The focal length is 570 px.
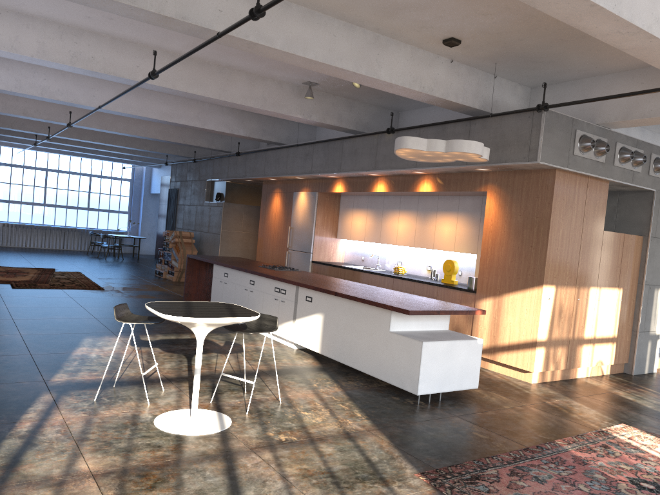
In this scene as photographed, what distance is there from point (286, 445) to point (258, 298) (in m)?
4.57

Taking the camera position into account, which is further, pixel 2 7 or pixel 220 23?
pixel 2 7

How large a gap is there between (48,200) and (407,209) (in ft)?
55.7

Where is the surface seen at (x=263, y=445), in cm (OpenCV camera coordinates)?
(-69, 142, 438)

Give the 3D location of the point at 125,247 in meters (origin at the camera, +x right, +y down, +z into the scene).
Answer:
(-9.31, -0.52, 23.21)

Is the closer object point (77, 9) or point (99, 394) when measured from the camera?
point (99, 394)

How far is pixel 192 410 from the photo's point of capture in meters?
4.71

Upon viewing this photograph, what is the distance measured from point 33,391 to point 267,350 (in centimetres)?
307

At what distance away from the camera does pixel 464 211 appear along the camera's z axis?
29.5 ft

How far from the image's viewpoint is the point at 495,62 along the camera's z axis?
7101 millimetres

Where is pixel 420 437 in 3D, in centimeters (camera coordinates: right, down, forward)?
(57, 152, 487)

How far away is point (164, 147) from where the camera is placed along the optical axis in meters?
16.5

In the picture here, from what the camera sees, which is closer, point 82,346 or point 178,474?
point 178,474

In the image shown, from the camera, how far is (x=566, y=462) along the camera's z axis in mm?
4593

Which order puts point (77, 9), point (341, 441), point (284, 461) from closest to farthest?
point (284, 461)
point (341, 441)
point (77, 9)

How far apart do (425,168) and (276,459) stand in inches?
206

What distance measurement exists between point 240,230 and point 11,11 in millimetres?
8116

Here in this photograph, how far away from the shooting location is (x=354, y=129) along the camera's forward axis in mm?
9923

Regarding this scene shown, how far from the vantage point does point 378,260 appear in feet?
35.8

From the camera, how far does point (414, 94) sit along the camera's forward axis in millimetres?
7080

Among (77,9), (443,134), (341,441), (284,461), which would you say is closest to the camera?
(284,461)

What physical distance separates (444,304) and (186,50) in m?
4.95

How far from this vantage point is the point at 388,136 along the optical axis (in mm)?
8988
